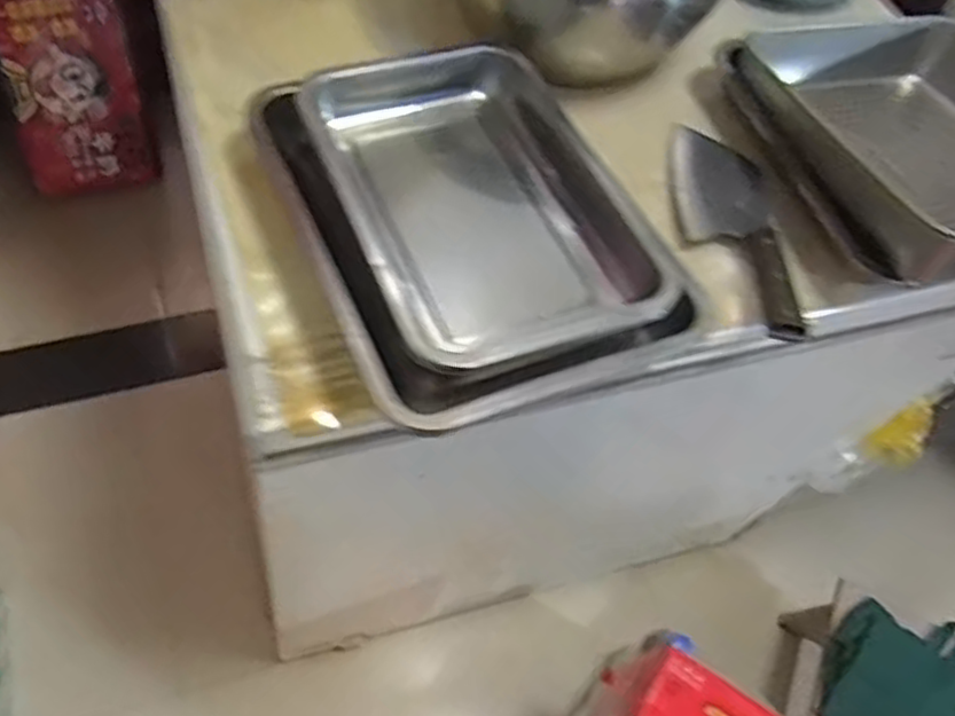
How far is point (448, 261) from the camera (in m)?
0.609
